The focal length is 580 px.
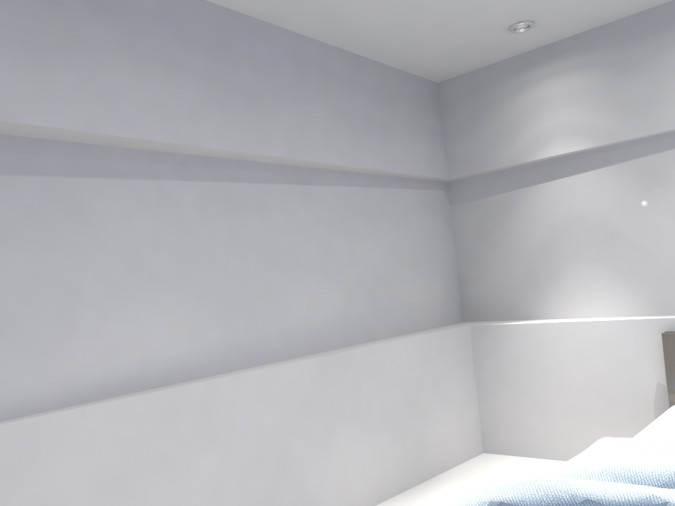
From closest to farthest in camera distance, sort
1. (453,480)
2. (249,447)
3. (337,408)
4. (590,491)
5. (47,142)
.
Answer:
(590,491) < (47,142) < (249,447) < (337,408) < (453,480)

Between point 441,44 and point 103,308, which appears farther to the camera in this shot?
point 441,44

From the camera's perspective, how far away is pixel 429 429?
3.75 metres

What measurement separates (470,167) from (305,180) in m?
1.47

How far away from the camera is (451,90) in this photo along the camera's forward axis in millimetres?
4421

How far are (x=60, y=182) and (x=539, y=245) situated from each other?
10.1 feet

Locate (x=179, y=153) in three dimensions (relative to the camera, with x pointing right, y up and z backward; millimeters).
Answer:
(-773, 486, -2864)

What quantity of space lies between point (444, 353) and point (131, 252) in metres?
2.22

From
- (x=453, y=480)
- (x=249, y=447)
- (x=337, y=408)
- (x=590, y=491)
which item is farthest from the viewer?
(x=453, y=480)

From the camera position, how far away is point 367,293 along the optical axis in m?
3.76

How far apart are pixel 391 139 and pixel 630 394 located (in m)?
2.20

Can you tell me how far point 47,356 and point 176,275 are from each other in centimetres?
67

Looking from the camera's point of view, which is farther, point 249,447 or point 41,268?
point 249,447

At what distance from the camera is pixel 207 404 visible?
106 inches

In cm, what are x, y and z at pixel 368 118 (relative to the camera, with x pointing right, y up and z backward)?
(20, 87, -378)

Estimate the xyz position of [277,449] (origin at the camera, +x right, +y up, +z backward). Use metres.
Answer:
(-0.30, -0.99, -2.94)

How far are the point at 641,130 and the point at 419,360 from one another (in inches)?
77.2

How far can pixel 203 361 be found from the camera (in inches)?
112

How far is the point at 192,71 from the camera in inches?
110

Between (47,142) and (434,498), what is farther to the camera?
(434,498)

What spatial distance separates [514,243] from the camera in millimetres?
4220

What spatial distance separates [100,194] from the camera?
101 inches

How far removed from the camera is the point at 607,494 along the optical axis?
5.84ft
